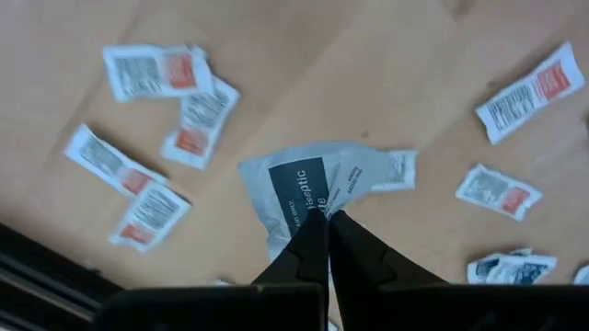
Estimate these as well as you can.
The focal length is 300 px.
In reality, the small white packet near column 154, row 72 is 2.9 cm wide.
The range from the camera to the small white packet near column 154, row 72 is 17.3 cm.
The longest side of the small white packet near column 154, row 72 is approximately 6.0 cm.
